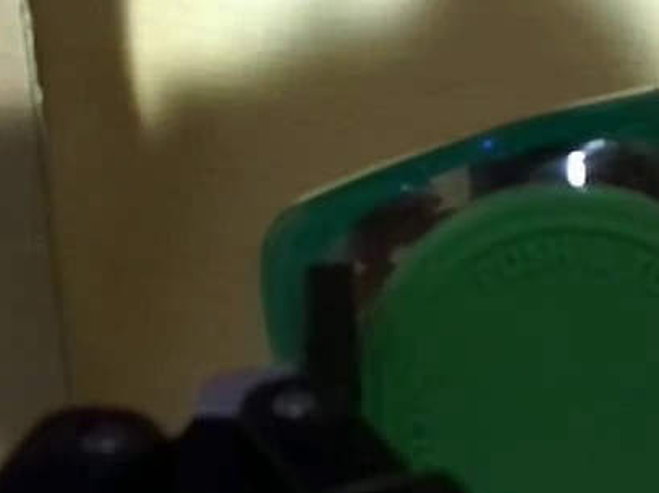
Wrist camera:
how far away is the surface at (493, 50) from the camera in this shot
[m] 0.538 m.
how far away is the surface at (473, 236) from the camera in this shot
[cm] 15.1 cm.
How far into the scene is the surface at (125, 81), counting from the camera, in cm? 54.5 cm.
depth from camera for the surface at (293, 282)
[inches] 7.1 in.
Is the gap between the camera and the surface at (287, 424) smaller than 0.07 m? No.
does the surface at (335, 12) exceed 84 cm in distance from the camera No.
